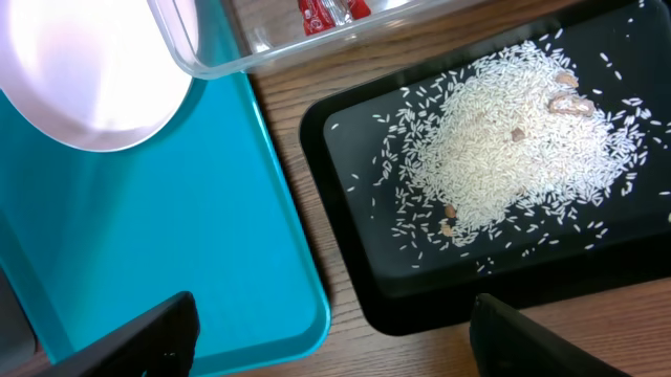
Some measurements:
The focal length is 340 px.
(1) Quick one: depth of the point at [176, 109], in millimeters?
Solution: I'd say 274 mm.
(2) How much distance separates the camera from the point at [149, 198], in millimeters?
Solution: Roughly 306 mm.
(3) How far away from the viewer does the point at [81, 117] sit, in millimeters?
Solution: Maybe 294 mm.
(4) In this picture, how far from the camera is the point at [36, 344], in millimeters?
Solution: About 365 mm from the camera.
(5) how far between the point at [176, 109] and the point at [65, 339]
Give it in millimeters.
Solution: About 283 mm, straight-line.
(6) What depth would a depth sensor at the camera report for the point at [463, 147], in millimeters?
Solution: It's 258 mm away.
(7) Given the point at [155, 48] and the point at [65, 339], return the one farther from the camera.
Solution: Looks like the point at [65, 339].
(8) Between the point at [36, 344] and the point at [81, 117], how far is it, in millimeters?
Solution: They're about 262 mm apart.
